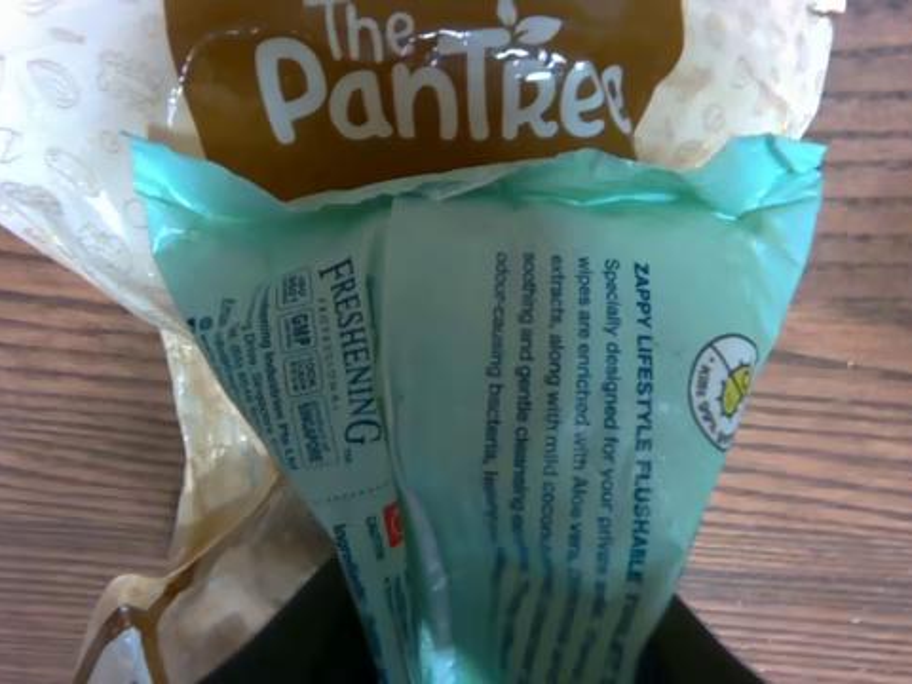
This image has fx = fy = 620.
To line the gripper up with the packet at (485, 331), it should move 0.001 m right and 0.042 m up.
